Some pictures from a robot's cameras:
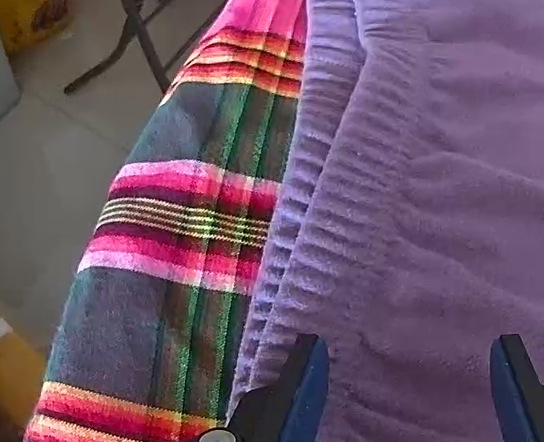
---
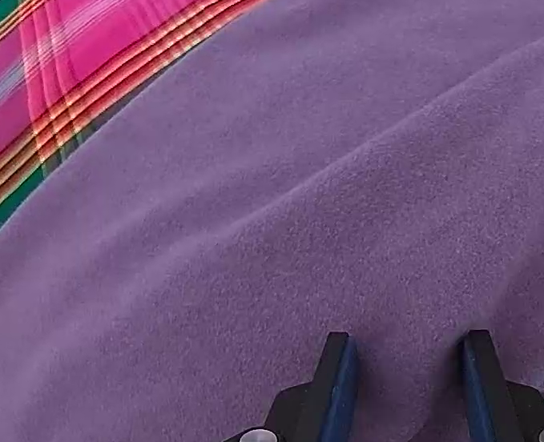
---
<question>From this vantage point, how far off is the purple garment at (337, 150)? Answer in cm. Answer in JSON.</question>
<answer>{"result_cm": 15.1}</answer>
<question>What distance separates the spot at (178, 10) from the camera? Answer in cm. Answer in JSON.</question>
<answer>{"result_cm": 22.0}</answer>
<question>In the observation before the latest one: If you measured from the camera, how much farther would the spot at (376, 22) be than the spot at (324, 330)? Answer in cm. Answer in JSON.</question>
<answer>{"result_cm": 5.6}</answer>
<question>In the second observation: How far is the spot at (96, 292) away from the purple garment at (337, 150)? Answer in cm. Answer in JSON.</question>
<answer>{"result_cm": 9.2}</answer>
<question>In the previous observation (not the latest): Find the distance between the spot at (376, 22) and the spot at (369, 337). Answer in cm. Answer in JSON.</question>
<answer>{"result_cm": 12.5}</answer>
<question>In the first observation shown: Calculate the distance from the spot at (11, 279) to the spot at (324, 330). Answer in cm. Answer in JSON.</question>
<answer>{"result_cm": 89.3}</answer>
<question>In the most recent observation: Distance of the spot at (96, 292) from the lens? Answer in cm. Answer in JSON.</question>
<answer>{"result_cm": 15.8}</answer>
